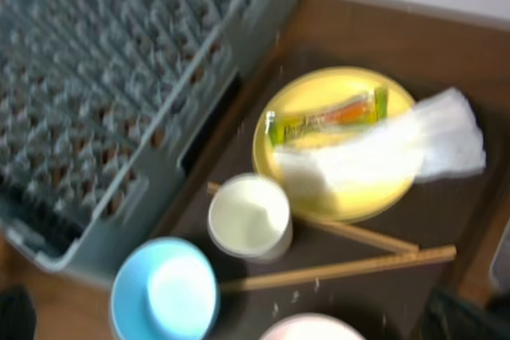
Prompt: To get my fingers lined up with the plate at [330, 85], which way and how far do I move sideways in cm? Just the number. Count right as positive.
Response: 12.4

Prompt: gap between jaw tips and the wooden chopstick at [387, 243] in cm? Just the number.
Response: 34.7

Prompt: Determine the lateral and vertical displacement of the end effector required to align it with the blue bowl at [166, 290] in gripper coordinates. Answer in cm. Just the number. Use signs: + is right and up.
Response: -6.7, -23.6

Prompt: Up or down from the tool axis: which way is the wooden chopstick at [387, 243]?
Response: down

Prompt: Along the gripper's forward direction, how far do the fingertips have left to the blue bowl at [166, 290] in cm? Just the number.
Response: 28.3

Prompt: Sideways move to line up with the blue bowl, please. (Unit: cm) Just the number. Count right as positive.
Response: -6.7

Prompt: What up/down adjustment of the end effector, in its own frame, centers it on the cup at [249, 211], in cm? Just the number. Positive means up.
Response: -12.9

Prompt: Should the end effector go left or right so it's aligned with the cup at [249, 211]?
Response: right

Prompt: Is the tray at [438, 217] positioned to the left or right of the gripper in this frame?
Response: right

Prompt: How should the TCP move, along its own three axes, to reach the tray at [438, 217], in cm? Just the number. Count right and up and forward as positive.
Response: 21.3, -13.0, 26.9

